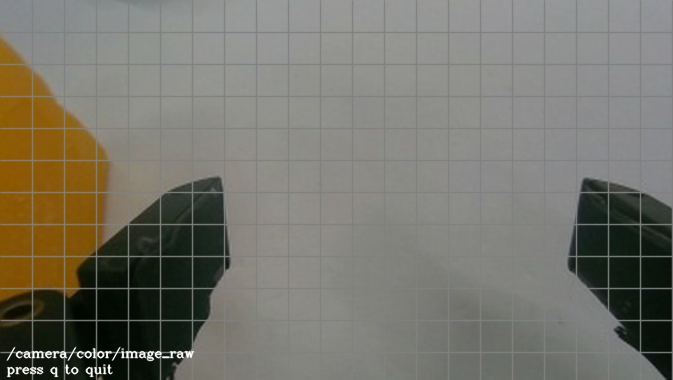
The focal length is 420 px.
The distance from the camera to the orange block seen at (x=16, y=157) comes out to 0.113 meters.
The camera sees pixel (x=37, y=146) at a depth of 0.122 meters.
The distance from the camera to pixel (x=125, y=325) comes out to 0.065 meters.
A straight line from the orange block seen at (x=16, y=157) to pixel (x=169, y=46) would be 0.106 meters long.
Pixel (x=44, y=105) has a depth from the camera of 0.129 meters.
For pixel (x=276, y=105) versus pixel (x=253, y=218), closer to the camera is pixel (x=253, y=218).
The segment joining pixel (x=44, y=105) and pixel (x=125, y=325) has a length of 0.096 meters.
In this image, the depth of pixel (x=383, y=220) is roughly 0.147 meters.
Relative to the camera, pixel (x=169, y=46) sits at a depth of 0.200 meters.
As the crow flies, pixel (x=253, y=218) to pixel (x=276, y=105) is 0.053 meters.
